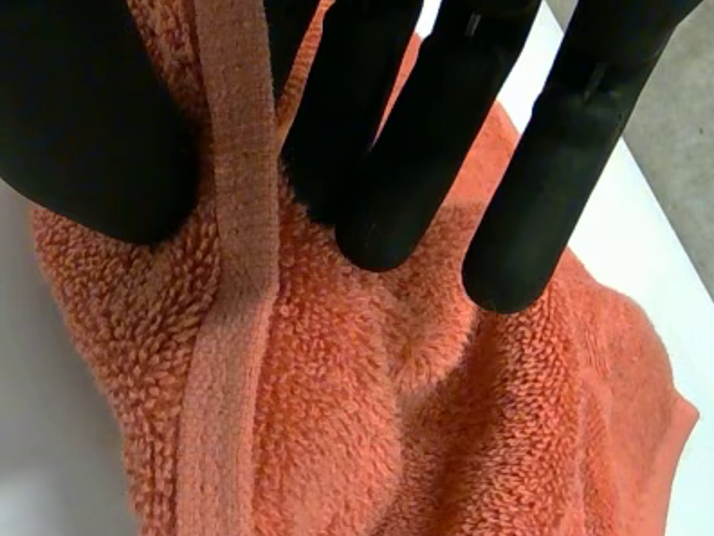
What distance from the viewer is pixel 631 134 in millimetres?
668

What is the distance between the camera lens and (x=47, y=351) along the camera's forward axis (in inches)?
5.72

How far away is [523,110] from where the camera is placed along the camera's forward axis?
1.511 feet

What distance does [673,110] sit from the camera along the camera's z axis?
64.8cm

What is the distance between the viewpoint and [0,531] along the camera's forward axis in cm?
12.4

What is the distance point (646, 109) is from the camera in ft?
2.17

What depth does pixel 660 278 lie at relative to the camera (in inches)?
20.90

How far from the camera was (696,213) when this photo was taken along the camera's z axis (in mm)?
643

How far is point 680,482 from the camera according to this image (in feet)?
1.22
